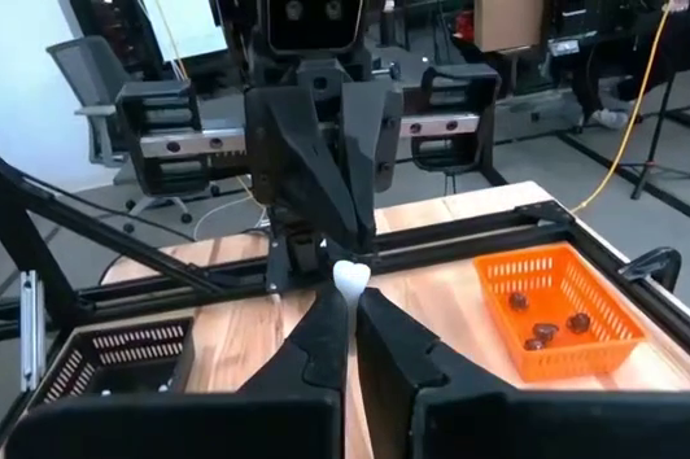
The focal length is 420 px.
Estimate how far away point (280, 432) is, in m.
0.03
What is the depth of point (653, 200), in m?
2.08
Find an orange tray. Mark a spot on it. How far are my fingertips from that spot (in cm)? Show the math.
Where the fingertips would meet: at (357, 304), depth ≈ 10.9 cm
Orange tray: at (503, 279), depth ≈ 50.4 cm
Forward = object depth - fingertip depth = 50.4 - 10.9 = 39.5 cm
Right of the fingertips ≈ 21.5 cm
Down from the fingertips ≈ 3.7 cm
Distance = √(forward² + right² + down²) = √(39.5² + 21.5² + 3.7²) = 45.1 cm
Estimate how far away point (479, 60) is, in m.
2.25
